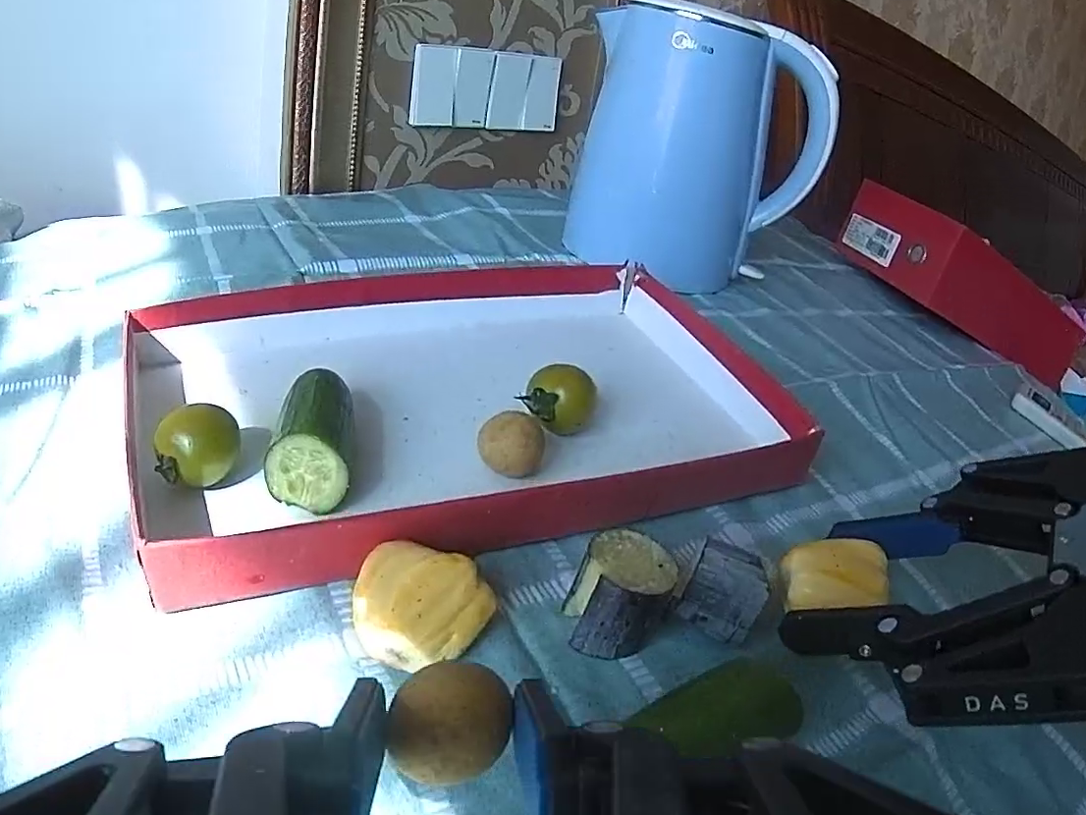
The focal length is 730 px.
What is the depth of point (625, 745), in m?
0.097
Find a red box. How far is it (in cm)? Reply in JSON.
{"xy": [957, 272], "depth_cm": 55.7}
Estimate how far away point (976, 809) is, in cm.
21.1
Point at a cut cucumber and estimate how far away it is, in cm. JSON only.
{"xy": [311, 441], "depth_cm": 27.2}
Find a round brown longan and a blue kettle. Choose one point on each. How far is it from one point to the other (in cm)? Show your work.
Round brown longan: pixel (449, 724), depth ≈ 13.5 cm
Blue kettle: pixel (678, 139), depth ≈ 48.1 cm
Difference in the image plane ≈ 36.5 cm
Depth difference = 48.1 - 13.5 = 34.6 cm
Distance = √(difference in the image plane² + depth difference²) = √(36.5² + 34.6²) = 50.3 cm
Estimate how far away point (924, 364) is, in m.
0.532
